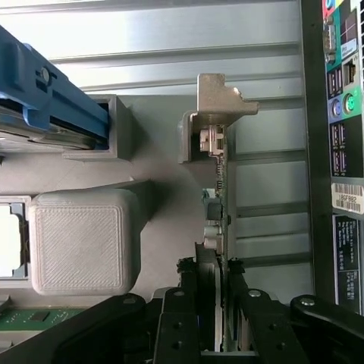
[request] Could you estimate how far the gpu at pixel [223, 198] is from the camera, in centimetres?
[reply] around 15.1 cm
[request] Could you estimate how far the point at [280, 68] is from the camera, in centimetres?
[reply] around 22.1 cm
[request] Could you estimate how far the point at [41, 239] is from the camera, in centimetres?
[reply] around 8.0 cm
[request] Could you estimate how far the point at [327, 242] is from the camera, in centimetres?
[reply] around 21.0 cm
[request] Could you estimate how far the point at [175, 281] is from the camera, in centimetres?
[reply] around 22.3 cm
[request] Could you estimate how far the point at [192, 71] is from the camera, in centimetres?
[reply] around 22.2 cm
